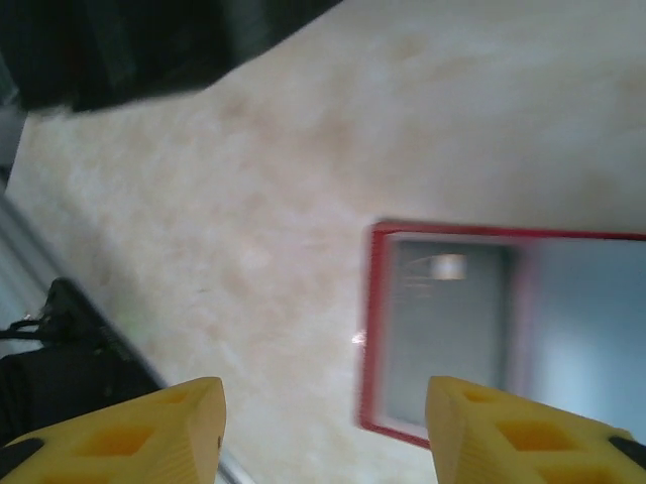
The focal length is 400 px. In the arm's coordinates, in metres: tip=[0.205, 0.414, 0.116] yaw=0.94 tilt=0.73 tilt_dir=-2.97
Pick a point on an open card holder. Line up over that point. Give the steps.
Open card holder: pixel (474, 334)
Where the gripper would land: (447, 328)
Offset right in the image: about 0.012 m
Offset up in the image: about -0.001 m
Image right, in the arm's axes = (cos(yaw), sin(yaw)) = (cos(0.94), sin(0.94)) = (0.590, 0.808)
Image up, in the arm's axes = (-sin(yaw), cos(yaw)) = (-0.808, 0.590)
Move = offset right * image right + offset up * image up = 0.012 * (0.590, 0.808) + (-0.001) * (-0.808, 0.590) = (0.008, 0.009) m
Goal = tip + move = (0.205, 0.414) + (0.008, 0.009) = (0.213, 0.423) m
Distance to move = sqrt(0.008^2 + 0.009^2) = 0.012 m
Already lined up (within 0.02 m)? 0.012 < 0.02, so yes
